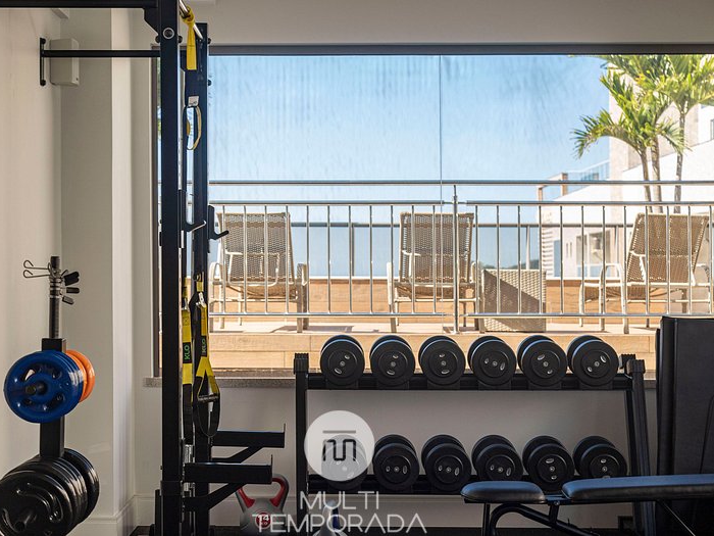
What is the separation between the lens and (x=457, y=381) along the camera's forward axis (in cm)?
322

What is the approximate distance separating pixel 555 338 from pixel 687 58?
1746 millimetres

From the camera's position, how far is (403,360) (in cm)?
319

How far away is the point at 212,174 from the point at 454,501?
7.50ft

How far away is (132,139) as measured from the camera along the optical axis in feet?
11.6

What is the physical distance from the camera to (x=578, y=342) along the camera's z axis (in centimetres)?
333

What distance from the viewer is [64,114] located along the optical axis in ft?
10.6

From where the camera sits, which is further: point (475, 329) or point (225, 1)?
point (475, 329)

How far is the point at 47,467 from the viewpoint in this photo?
237cm

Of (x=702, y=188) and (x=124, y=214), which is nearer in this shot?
(x=124, y=214)

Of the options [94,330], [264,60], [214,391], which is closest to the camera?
[214,391]

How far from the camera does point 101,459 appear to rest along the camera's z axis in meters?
3.24

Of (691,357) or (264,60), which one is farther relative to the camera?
(264,60)

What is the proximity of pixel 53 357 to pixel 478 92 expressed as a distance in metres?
3.06

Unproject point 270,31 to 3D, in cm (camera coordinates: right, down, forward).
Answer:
(-44, -121, 356)

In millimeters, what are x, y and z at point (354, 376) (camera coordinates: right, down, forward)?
(-12, 492, 3186)

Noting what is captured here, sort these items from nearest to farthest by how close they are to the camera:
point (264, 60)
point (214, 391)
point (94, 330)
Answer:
1. point (214, 391)
2. point (94, 330)
3. point (264, 60)

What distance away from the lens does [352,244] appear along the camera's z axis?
15.1ft

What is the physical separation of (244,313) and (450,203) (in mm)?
1413

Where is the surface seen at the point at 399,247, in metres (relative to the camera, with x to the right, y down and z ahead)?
(0.27, -0.13, 4.52)

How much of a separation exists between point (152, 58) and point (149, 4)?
122 centimetres

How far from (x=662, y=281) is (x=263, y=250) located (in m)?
2.51

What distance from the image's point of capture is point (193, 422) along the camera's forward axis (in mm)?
2677
